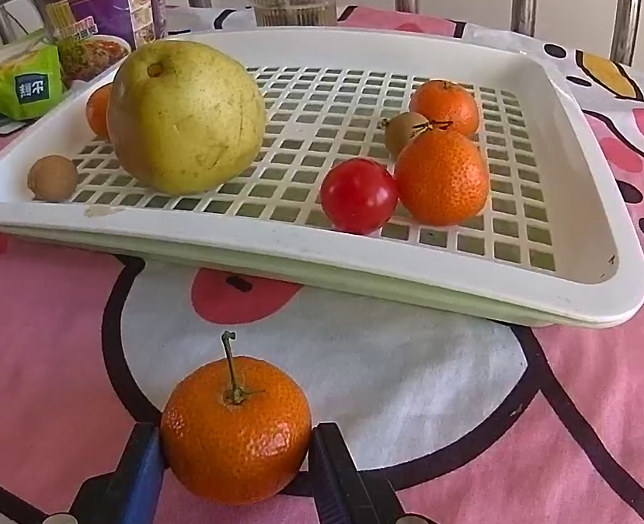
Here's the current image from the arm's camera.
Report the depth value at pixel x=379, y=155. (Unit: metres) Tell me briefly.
Measured from the camera, pixel x=379, y=155 is 0.240 metres away.
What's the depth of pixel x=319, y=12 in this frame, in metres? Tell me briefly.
Pixel x=319, y=12 sits 0.358 metres from the camera.
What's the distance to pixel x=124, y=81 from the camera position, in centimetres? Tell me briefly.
The camera is separated from pixel x=124, y=81 by 17.2 centimetres.
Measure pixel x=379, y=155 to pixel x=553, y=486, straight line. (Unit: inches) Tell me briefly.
The 3D distance between pixel x=379, y=155 and pixel x=553, y=486 comes to 6.8 inches.
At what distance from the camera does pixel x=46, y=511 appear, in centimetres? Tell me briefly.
Pixel x=46, y=511 has a depth from the camera of 11.6 centimetres.
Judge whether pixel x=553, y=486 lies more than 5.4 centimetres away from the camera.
Yes
